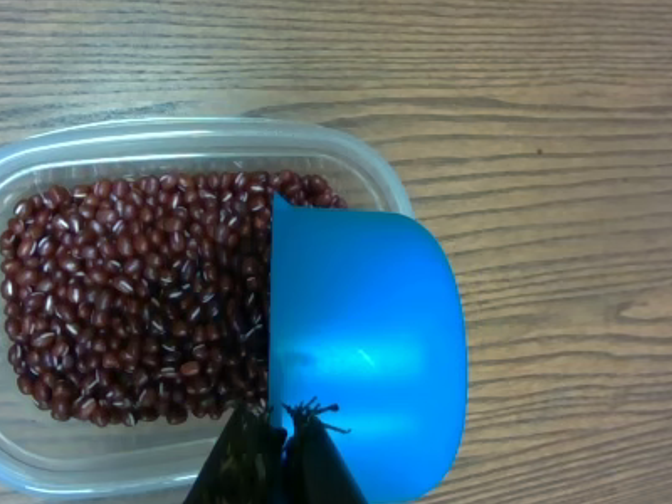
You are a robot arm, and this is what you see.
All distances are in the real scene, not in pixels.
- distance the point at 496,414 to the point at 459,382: 20.2 cm.
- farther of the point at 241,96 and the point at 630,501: The point at 630,501.
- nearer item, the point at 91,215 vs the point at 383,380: The point at 383,380.
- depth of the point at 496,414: 30.2 cm.
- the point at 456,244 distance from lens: 28.9 cm.
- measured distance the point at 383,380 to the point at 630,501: 30.2 cm.
